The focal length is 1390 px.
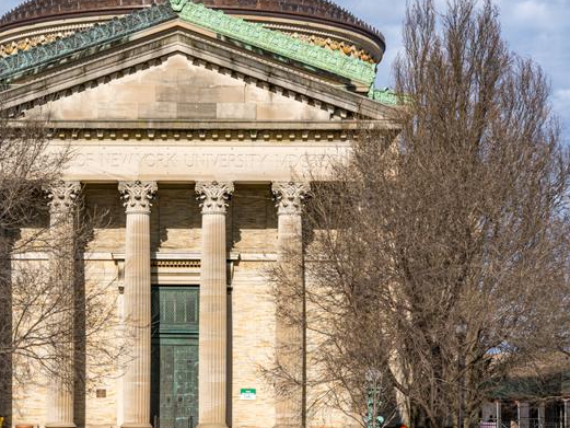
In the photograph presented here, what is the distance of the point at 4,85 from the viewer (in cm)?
4320

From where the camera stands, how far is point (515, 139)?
1551 inches

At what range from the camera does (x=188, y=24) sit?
4513 cm

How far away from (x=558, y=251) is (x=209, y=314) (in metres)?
11.1

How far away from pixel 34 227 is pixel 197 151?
6222 millimetres

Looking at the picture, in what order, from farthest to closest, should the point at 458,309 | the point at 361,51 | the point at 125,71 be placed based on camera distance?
the point at 361,51 > the point at 125,71 > the point at 458,309

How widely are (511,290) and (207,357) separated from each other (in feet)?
40.4

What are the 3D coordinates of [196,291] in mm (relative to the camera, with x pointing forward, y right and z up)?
(47083, -2992, -2626)

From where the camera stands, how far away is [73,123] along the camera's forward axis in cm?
4347

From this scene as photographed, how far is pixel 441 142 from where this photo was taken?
38.1 m

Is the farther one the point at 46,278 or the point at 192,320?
the point at 192,320

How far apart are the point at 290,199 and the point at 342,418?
24.9ft

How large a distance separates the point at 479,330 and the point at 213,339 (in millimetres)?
11913

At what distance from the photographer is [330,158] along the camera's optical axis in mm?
43685

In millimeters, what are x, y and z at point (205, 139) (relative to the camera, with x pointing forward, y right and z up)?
(44538, -2551, 2380)

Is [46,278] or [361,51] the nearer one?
[46,278]

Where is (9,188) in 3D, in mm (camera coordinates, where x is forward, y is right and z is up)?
(32847, -6552, 598)

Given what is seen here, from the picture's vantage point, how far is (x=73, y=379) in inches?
1627

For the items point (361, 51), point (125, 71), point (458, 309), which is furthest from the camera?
point (361, 51)

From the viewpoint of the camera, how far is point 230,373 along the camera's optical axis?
46.7 metres

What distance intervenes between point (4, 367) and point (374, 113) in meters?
13.8

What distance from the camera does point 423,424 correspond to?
3965cm

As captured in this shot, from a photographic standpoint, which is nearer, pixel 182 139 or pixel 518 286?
pixel 518 286
